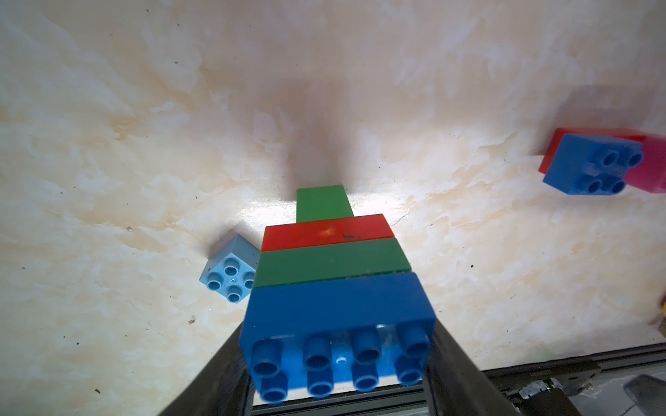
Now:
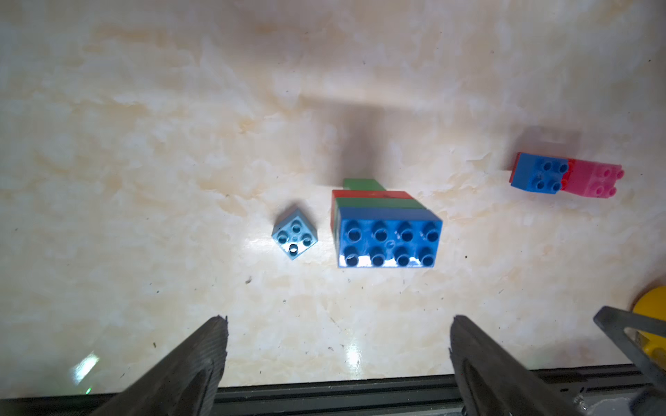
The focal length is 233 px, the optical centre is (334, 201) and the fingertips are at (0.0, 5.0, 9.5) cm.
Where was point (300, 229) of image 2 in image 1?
[237, 269]
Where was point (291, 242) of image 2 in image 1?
[230, 284]
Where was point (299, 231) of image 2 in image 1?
[236, 271]
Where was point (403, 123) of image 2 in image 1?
[381, 100]
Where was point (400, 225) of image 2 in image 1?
[353, 334]
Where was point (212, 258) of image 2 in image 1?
[135, 302]
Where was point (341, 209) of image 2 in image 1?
[252, 308]
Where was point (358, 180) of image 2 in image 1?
[317, 192]
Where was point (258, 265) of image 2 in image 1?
[200, 303]
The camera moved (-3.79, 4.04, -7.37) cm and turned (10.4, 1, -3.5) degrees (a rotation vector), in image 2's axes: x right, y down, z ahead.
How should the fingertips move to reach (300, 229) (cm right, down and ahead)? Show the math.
Match in image 1: (237, 269)
Lens distortion: small
Without the rotation = (237, 269) rotated by (-10.4, -1, 3.5) degrees = (219, 312)
Parallax in y = 312 − 229 = 83 px
Pixels from centre = 312 − 201 = 111 px
Depth = (focal length × move down − pixels from centre × move ahead) / parallax = (233 × 4.04 − 111 × (-7.37)) / 83 = (941.32 − (-818.07)) / 83 = 1759.39 / 83 = 21.2 cm
Right of the camera = (x − centre x) × depth / focal length = (300 − 334) × 21.2 / 233 = -3.1 cm
Down from the camera = (y − centre y) × depth / focal length = (229 − 201) × 21.2 / 233 = 2.5 cm
From the fingertips = (right, down, depth) − fingertips = (-3.1, 2.5, 21.2) − (0.0, 5.0, 9.5) = (-3.1, -2.5, 11.7) cm
If I closed now, would that point be between the fingertips? no
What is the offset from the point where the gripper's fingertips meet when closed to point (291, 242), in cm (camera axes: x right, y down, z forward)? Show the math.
Match in image 1: (230, 284)
Lens distortion: small
Without the rotation = (230, 284) rotated by (-10.4, -1, 3.5) degrees = (209, 329)
Parallax in y = 329 − 242 = 87 px
Pixels from centre = 329 − 201 = 128 px
Depth = (focal length × move down − pixels from centre × move ahead) / parallax = (233 × 4.04 − 128 × (-7.37)) / 87 = (941.32 − (-943.36)) / 87 = 1884.68 / 87 = 21.7 cm
Right of the camera ≈ -3.9 cm
Down from the camera ≈ 3.5 cm
From the fingertips = (right, down, depth) − fingertips = (-3.9, 3.5, 21.7) − (0.0, 5.0, 9.5) = (-3.9, -1.5, 12.2) cm
If I closed now, would that point be between the fingertips? no
